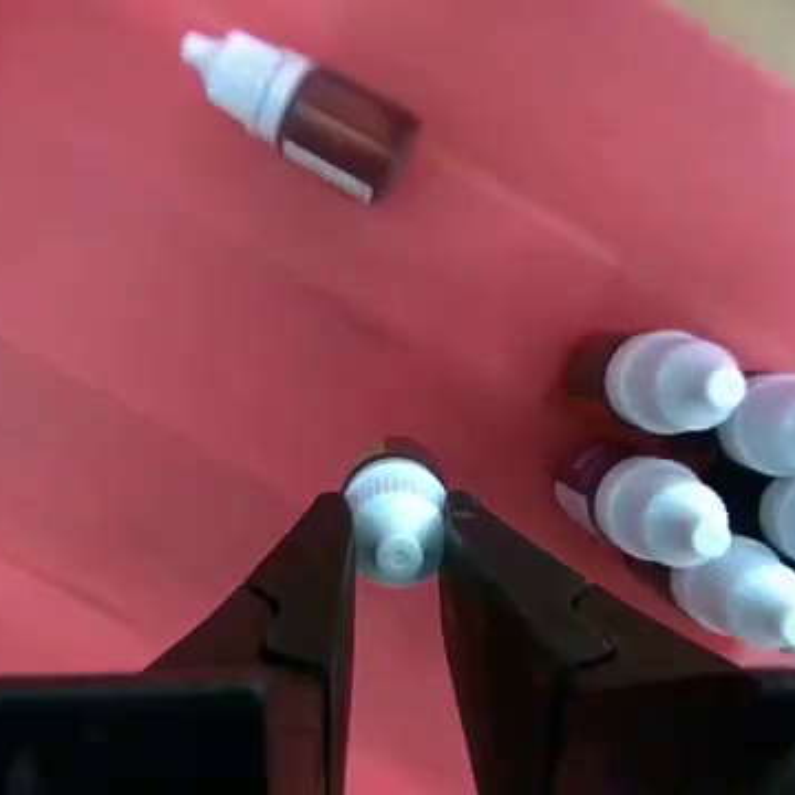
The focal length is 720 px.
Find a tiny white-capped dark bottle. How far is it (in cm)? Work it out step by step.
Location: (343, 131)
Edge pixels: (185, 41), (401, 165)
Size in the image = √((401 - 185)² + (165 - 41)²) = 249 px
True size ≈ 4.8 cm
Depth = focal length × true size / size in the image = 720 × 4.8 / 249 = 13.9 cm
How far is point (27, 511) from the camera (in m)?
0.16
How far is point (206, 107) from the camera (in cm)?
15.2
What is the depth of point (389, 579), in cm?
10.1
